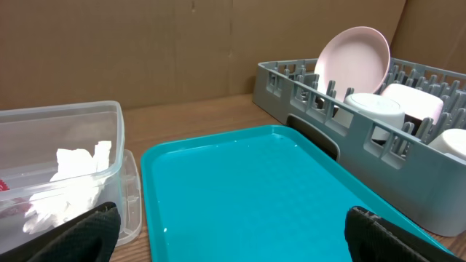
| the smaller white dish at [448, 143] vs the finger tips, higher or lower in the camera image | higher |
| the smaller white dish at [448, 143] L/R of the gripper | right |
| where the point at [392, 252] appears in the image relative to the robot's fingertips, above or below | below |
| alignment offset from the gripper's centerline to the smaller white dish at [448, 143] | 0.27 m to the right and 0.07 m down |
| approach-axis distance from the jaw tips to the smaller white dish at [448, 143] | 0.18 m |
